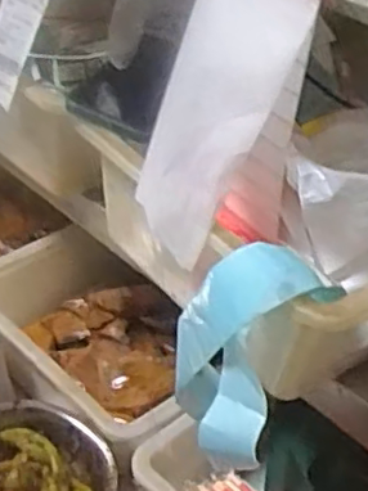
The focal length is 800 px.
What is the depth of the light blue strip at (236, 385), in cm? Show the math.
Opposite edges: (292, 250), (200, 448)
Physical size ≈ 14.3 cm
Apparent size = √((292 − 200)² + (448 − 250)²) = 218 px
Depth = focal length × physical size ÷ apparent size = 800 × 14.3 ÷ 218 = 52.5 cm
